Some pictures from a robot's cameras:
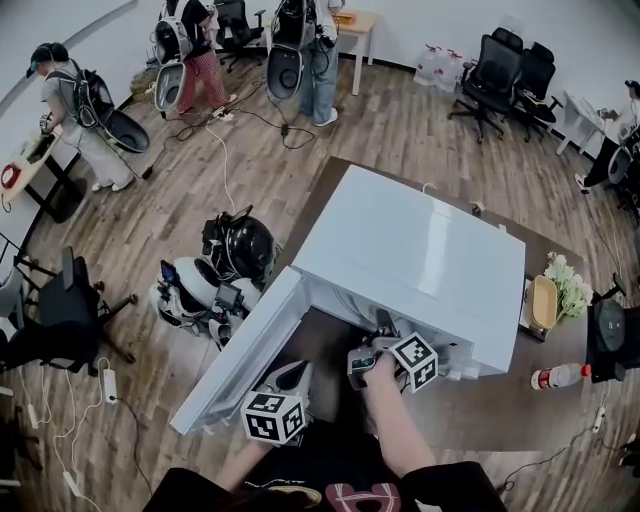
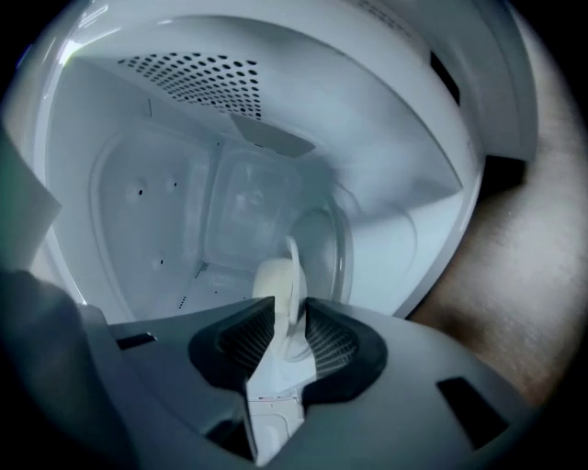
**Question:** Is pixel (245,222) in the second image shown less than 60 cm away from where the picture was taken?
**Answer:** yes

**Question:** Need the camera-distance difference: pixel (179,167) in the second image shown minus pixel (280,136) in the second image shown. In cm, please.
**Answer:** 4.5 cm

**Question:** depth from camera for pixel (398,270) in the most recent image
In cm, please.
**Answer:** 6.9 cm

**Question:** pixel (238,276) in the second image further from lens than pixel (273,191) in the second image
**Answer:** yes

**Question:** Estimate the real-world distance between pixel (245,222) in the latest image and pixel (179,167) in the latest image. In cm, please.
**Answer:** 17.4 cm

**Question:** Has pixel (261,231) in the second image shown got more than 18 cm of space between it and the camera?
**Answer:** yes

